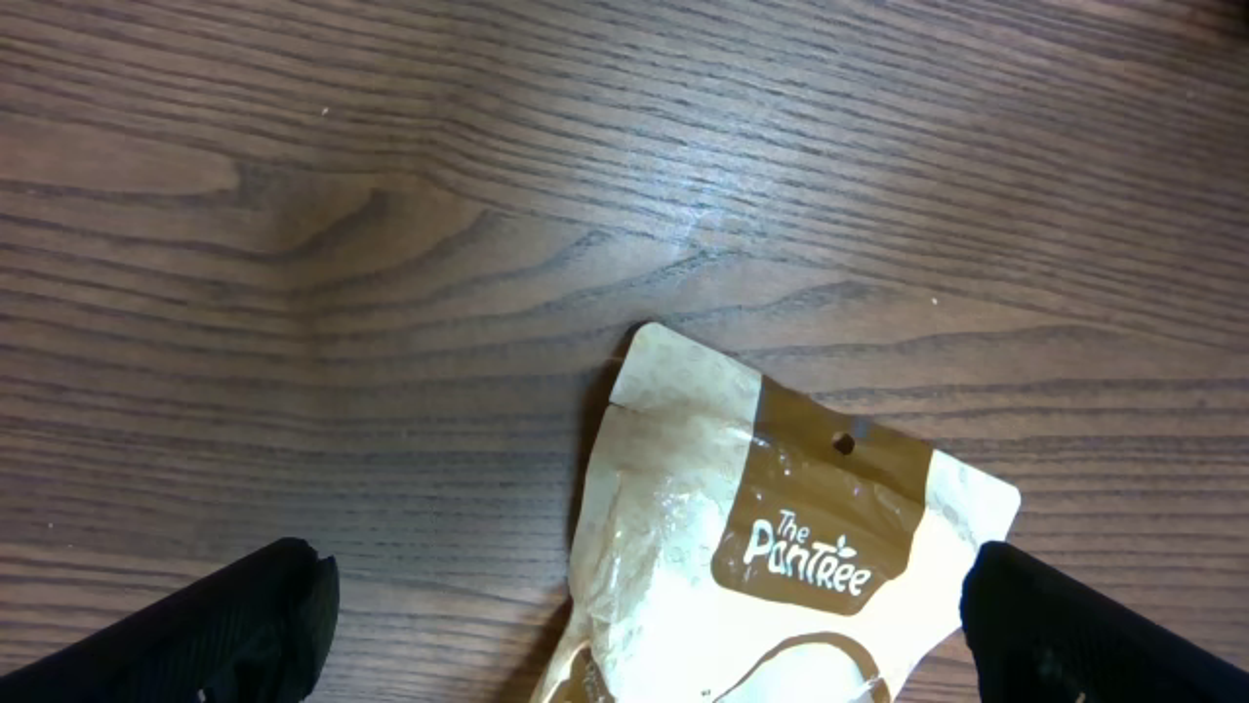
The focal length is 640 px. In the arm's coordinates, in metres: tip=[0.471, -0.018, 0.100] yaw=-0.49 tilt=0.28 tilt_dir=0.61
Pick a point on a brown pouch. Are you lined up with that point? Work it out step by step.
Brown pouch: at (783, 526)
Where the gripper would land: (577, 391)
Gap right in the picture ≈ 0.060 m
Gap up in the picture ≈ -0.037 m
Picture right, in the arm's axes = (cos(yaw), sin(yaw)) = (cos(-0.49), sin(-0.49)) = (0.882, -0.471)
Picture up, in the arm's axes = (-sin(yaw), cos(yaw)) = (0.471, 0.882)
Move = gap right · picture right + gap up · picture up = 0.060 · (0.882, -0.471) + (-0.037) · (0.471, 0.882) = (0.035, -0.061) m
New position = tip + move = (0.471, -0.018) + (0.035, -0.061) = (0.506, -0.079) m
Distance to move = √(0.035² + (-0.061)²) = 0.070 m
Lined up (within 0.02 m)? 0.070 ≥ 0.02, so no
